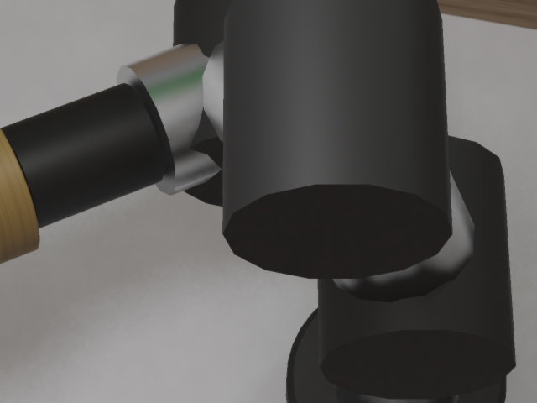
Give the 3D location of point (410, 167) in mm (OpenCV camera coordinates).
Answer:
(58, -14, 804)

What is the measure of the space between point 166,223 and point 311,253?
1.228 feet

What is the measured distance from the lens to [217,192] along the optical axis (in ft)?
3.564

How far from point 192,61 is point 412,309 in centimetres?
20.0

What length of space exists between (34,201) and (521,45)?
15.46 inches

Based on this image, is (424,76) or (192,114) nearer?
(424,76)

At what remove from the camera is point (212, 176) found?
3.506 feet

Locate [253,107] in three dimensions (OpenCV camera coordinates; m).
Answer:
(-0.006, -0.039, 0.824)

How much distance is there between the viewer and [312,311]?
119.2 centimetres

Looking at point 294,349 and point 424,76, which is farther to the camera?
point 294,349

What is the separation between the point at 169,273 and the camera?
120.3 cm

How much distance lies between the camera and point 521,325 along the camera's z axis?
1188 millimetres

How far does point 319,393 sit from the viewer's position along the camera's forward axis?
1.132 metres

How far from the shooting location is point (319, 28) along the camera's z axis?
82.3 centimetres

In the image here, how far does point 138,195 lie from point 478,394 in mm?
250

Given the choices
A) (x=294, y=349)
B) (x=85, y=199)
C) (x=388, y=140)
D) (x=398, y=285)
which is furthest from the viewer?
(x=294, y=349)

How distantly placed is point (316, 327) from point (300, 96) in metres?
0.358

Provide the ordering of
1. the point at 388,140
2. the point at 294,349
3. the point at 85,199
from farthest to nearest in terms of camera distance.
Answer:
the point at 294,349, the point at 85,199, the point at 388,140

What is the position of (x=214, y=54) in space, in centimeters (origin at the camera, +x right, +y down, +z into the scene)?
(-2.9, -7.8, 103.9)

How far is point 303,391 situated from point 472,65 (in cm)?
26.2

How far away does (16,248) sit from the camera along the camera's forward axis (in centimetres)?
102.1

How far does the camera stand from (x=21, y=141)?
102.2 cm
